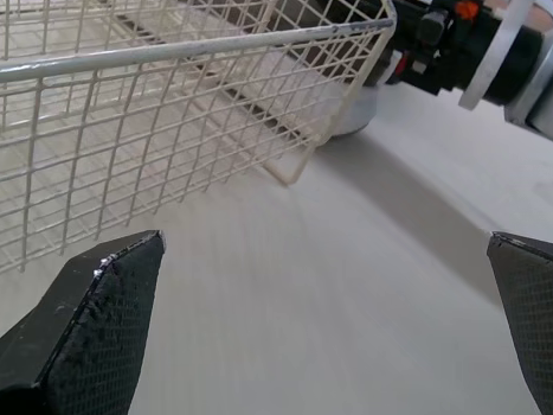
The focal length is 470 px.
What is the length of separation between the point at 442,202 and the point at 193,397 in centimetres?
23.6

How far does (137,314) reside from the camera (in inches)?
3.35

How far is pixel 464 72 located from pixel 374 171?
86 millimetres

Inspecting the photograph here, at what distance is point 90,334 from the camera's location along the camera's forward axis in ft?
0.217

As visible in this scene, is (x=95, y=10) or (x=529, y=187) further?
(x=529, y=187)

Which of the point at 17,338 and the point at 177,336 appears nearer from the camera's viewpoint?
the point at 17,338

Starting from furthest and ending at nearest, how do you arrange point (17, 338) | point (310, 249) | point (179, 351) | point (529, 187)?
point (529, 187)
point (310, 249)
point (179, 351)
point (17, 338)

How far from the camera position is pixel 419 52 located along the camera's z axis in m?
0.292

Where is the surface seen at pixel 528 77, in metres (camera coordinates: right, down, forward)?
(0.157, -0.081, 0.284)

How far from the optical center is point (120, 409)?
0.251 feet

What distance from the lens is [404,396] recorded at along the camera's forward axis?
8.12 inches

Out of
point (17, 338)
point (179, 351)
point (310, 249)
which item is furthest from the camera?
point (310, 249)

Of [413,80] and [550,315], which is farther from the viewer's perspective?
[413,80]

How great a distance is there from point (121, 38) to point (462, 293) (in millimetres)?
269

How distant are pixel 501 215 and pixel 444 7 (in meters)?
0.168

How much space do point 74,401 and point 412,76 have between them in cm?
29.8

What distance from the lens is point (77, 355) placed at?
0.206 ft

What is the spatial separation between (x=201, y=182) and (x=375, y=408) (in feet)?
0.457

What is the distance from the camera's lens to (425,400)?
209 mm

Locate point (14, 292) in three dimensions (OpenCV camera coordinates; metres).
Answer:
(-0.095, 0.031, 0.168)

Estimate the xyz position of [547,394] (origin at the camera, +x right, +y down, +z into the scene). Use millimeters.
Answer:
(47, 32, 79)

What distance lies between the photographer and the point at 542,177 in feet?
1.442

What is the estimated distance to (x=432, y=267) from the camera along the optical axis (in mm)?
280
